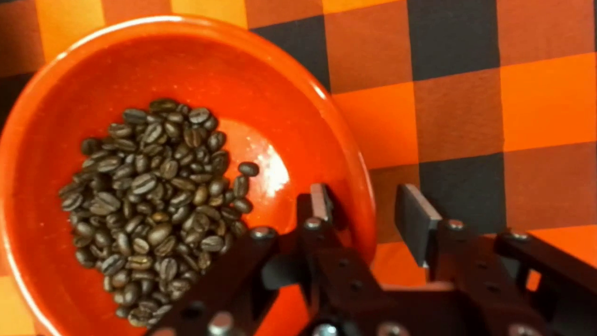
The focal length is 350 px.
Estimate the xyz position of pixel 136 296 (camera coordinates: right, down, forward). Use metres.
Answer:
(-0.088, 0.070, 0.187)

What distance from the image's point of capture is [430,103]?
0.174 meters

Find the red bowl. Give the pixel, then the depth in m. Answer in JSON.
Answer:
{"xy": [265, 111], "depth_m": 0.178}

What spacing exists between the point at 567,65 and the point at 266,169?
0.508ft

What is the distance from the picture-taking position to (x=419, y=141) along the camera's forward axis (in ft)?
0.582

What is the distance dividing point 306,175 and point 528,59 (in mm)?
120

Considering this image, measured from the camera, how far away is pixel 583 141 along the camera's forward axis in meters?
0.167

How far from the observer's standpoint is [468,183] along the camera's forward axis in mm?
177

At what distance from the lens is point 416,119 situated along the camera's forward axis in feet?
0.578

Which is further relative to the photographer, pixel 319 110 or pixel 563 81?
pixel 563 81

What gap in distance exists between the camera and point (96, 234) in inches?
7.33

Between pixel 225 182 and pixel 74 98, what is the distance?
0.082 meters

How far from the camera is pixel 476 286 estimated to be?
3.54 inches

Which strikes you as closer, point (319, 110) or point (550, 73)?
point (319, 110)

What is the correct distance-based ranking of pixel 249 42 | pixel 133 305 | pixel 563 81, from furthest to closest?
pixel 133 305, pixel 563 81, pixel 249 42

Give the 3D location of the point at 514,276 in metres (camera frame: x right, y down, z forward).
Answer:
(0.072, 0.036, 0.115)

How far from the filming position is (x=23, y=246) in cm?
16.6

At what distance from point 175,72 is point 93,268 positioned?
11.5 centimetres
